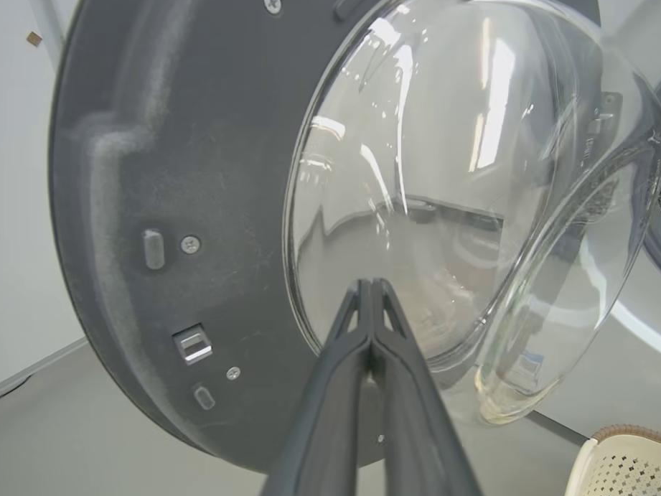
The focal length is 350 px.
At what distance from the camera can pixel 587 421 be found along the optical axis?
1.664ft

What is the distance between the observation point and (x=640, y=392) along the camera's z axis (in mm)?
426

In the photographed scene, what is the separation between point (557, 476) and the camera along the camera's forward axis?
1.607 feet

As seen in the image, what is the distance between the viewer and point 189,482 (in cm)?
57.0

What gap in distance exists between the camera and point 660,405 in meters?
0.41

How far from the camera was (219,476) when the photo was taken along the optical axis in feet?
1.89

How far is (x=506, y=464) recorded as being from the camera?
51.9 cm

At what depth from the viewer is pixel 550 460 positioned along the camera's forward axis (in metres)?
0.51

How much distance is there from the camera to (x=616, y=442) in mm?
421
